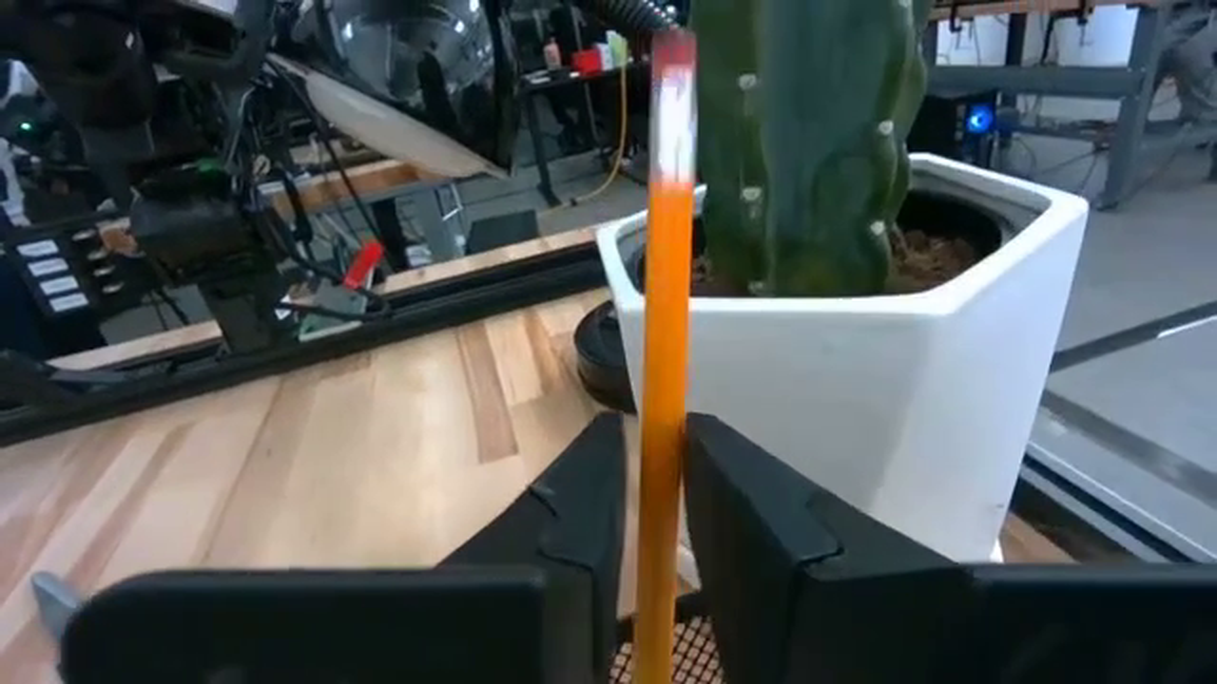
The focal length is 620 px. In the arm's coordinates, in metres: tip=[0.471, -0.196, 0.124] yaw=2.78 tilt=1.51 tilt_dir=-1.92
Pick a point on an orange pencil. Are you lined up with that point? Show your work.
Orange pencil: at (664, 285)
Going straight down, the gripper lands at: (665, 442)
Error right in the picture: about 0.004 m
Error up in the picture: about 0.000 m
Picture right, in the arm's axes = (cos(yaw), sin(yaw)) = (cos(2.78), sin(2.78)) = (-0.935, 0.354)
Picture up, in the arm's axes = (-sin(yaw), cos(yaw)) = (-0.354, -0.935)
Move = error right * picture right + error up * picture up = 0.004 * (-0.935, 0.354) + 0.000 * (-0.354, -0.935) = (-0.004, 0.001) m
Target = tip + move = (0.471, -0.196) + (-0.004, 0.001) = (0.467, -0.195) m
Length of the move = sqrt((-0.004)^2 + 0.001^2) = 0.004 m
Lined up (within 0.02 m)? 0.004 < 0.02, so yes
